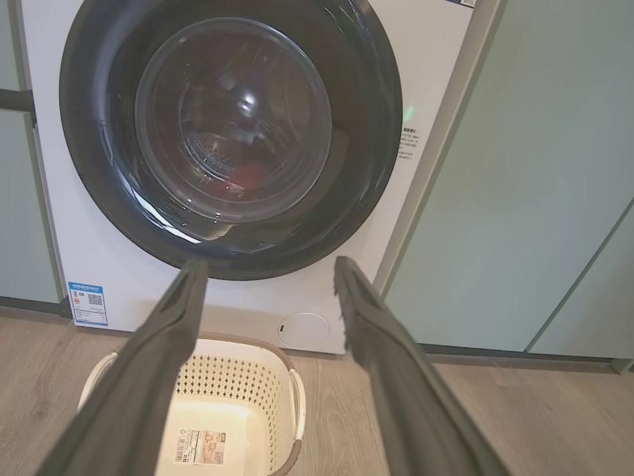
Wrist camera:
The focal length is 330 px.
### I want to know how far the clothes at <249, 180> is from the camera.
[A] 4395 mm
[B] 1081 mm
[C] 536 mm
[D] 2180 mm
[C] 536 mm

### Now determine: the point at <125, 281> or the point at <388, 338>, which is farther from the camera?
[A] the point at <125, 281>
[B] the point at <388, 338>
[A] the point at <125, 281>

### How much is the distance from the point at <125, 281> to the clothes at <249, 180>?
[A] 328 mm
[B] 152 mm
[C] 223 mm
[A] 328 mm

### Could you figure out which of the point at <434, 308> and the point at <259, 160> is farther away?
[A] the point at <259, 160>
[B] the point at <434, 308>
[B] the point at <434, 308>

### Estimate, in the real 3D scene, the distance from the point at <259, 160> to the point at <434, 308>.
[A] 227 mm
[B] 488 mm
[B] 488 mm

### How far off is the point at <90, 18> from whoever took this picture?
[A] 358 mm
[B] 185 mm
[A] 358 mm

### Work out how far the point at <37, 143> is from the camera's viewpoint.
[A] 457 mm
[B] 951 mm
[A] 457 mm

